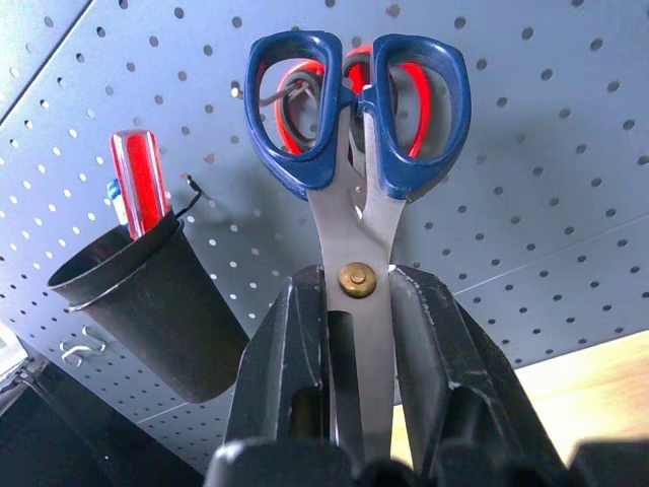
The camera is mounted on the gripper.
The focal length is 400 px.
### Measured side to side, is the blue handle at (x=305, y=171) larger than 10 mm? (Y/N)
Y.

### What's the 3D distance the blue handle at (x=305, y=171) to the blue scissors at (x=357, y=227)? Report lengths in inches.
0.8 in.

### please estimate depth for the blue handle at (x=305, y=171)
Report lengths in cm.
10.4 cm.

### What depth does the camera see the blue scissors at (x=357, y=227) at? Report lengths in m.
0.101 m.

